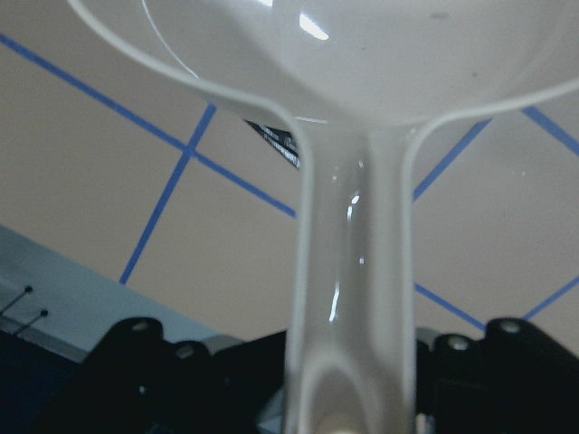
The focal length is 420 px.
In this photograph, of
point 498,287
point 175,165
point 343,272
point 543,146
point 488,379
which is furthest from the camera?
point 498,287

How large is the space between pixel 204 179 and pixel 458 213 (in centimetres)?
29.5

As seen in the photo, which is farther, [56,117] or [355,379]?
[56,117]

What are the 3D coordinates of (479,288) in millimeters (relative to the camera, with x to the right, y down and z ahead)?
(235, 95, 542)

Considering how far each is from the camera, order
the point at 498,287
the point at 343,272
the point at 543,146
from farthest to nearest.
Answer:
the point at 498,287
the point at 543,146
the point at 343,272

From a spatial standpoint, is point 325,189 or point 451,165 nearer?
point 325,189

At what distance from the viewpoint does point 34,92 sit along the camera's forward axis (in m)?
0.439

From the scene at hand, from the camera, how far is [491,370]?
0.354 feet

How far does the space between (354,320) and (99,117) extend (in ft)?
1.378

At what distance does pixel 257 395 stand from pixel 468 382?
0.050 metres

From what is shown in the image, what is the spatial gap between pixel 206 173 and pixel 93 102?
13.7 centimetres

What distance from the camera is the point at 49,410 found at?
8.3 cm

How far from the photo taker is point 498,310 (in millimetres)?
563

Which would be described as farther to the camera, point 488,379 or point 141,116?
point 141,116

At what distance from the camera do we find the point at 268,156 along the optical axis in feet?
1.538

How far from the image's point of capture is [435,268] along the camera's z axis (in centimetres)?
52.8

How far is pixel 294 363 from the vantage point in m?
0.111

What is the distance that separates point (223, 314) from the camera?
0.625m

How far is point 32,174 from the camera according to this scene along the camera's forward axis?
0.503 meters

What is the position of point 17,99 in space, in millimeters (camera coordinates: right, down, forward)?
(-295, -123, 445)

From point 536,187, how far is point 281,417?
0.450 meters

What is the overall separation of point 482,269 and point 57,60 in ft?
1.732

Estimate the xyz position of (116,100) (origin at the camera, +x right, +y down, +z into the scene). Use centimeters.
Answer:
(-18.8, -11.9, 44.1)
